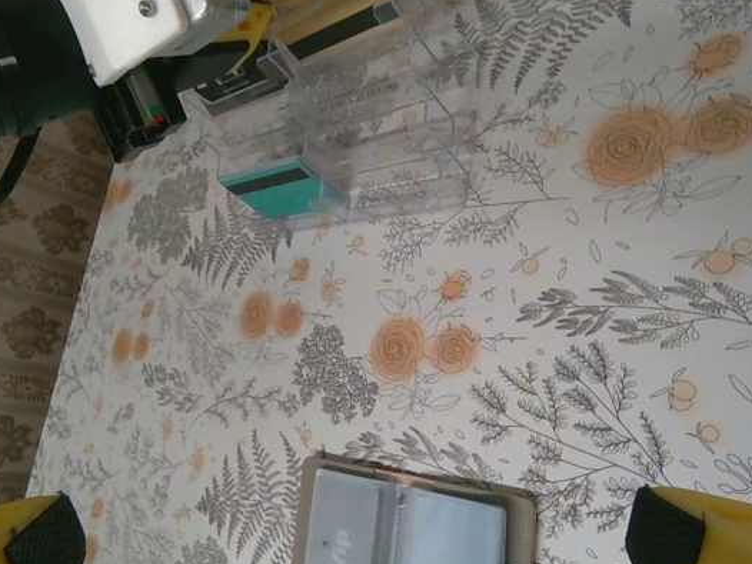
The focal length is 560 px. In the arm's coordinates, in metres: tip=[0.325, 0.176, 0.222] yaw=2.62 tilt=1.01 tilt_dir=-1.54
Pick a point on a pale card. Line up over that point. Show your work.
Pale card: pixel (346, 556)
Where the gripper would land: (662, 512)
Gap right in the picture ≈ -0.174 m
Gap up in the picture ≈ -0.020 m
Picture right, in the arm's axes = (cos(yaw), sin(yaw)) = (cos(2.62), sin(2.62)) = (-0.867, 0.498)
Picture up, in the arm's axes = (-sin(yaw), cos(yaw)) = (-0.498, -0.867)
Move = gap right × picture right + gap up × picture up = -0.174 × (-0.867, 0.498) + (-0.020) × (-0.498, -0.867) = (0.161, -0.069) m
New position = tip + move = (0.325, 0.176) + (0.161, -0.069) = (0.486, 0.107) m
Length of the move = √(0.161² + (-0.069)²) = 0.175 m
Lined up before the move (within 0.02 m)? 0.175 ≥ 0.02, so no
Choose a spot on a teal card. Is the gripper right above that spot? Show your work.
Teal card: pixel (270, 190)
Where the gripper would land: (662, 512)
Gap right in the picture ≈ -0.213 m
Gap up in the picture ≈ 0.233 m
Picture right, in the arm's axes = (cos(yaw), sin(yaw)) = (cos(2.62), sin(2.62)) = (-0.867, 0.498)
Picture up, in the arm's axes = (-sin(yaw), cos(yaw)) = (-0.498, -0.867)
Move = gap right × picture right + gap up × picture up = -0.213 × (-0.867, 0.498) + 0.233 × (-0.498, -0.867) = (0.069, -0.308) m
New position = tip + move = (0.325, 0.176) + (0.069, -0.308) = (0.394, -0.132) m
Length of the move = √(0.069² + (-0.308)²) = 0.316 m
Lined up (within 0.02 m)? 0.316 ≥ 0.02, so no
